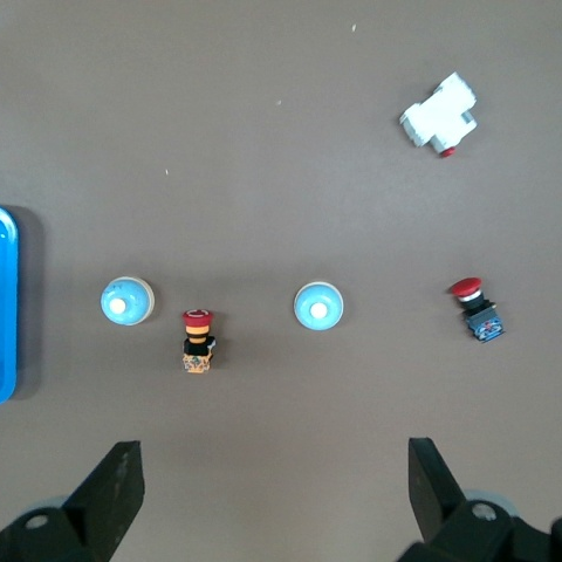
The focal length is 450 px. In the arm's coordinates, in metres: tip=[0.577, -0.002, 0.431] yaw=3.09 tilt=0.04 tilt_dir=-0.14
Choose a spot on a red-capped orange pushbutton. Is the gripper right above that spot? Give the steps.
Red-capped orange pushbutton: at (198, 341)
Spot straight below the gripper: (307, 293)
Offset right in the image: about -0.140 m
Offset up in the image: about -0.059 m
Image right, in the arm's axes = (cos(yaw), sin(yaw)) = (cos(3.09), sin(3.09)) = (-0.999, 0.052)
Image up, in the arm's axes = (-sin(yaw), cos(yaw)) = (-0.052, -0.999)
Move = offset right * image right + offset up * image up = -0.140 * (-0.999, 0.052) + (-0.059) * (-0.052, -0.999) = (0.143, 0.052) m
New position = tip + move = (0.577, -0.002) + (0.143, 0.052) = (0.720, 0.050) m
Distance to move = sqrt(0.143^2 + 0.052^2) = 0.152 m
Lined up (within 0.02 m)? 0.152 >= 0.02, so no
